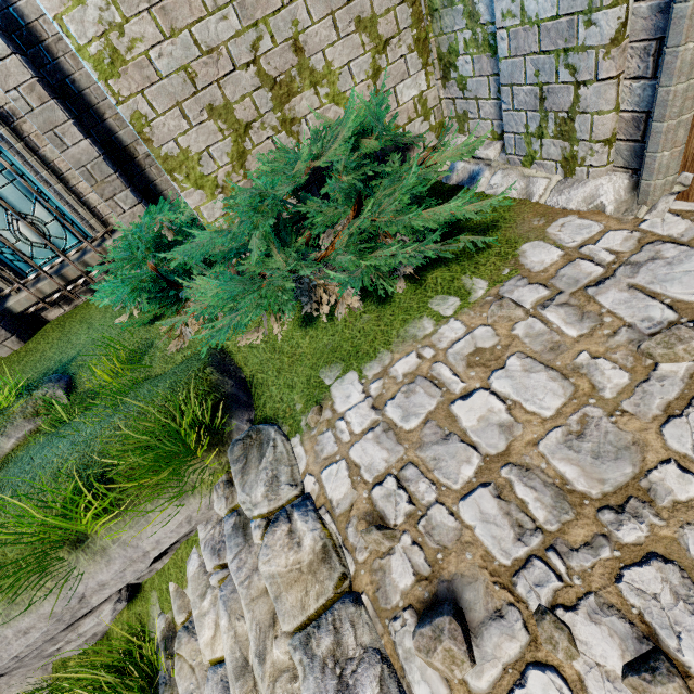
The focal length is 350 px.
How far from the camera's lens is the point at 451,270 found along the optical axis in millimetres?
2961

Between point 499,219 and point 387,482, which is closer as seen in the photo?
point 387,482

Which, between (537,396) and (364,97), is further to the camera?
(364,97)

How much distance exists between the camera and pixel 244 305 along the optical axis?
2.36 meters

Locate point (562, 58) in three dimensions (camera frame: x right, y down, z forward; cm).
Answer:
(146, -196, 236)

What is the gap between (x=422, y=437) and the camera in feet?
7.35

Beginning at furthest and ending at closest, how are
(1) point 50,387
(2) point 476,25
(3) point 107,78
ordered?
(1) point 50,387, (2) point 476,25, (3) point 107,78

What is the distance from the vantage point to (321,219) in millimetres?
2893

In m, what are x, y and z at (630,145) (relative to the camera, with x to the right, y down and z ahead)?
(1.96, -1.39, 2.40)

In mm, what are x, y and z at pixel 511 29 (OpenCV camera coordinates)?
(1208, -2332, 2551)

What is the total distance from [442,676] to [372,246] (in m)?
2.36

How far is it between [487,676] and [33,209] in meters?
7.55

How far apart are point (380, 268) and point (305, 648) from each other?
7.24ft

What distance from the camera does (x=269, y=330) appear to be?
3721 millimetres

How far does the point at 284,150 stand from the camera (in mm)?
3141

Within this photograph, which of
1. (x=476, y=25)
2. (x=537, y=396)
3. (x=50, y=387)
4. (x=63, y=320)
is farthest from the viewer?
(x=63, y=320)

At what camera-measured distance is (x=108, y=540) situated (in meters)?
2.88

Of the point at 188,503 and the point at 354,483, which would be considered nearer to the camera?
the point at 354,483

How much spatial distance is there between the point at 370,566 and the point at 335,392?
126 cm

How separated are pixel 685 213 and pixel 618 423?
1631mm

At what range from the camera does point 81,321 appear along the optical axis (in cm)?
562

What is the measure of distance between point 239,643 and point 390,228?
299 cm

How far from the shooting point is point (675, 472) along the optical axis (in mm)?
1577
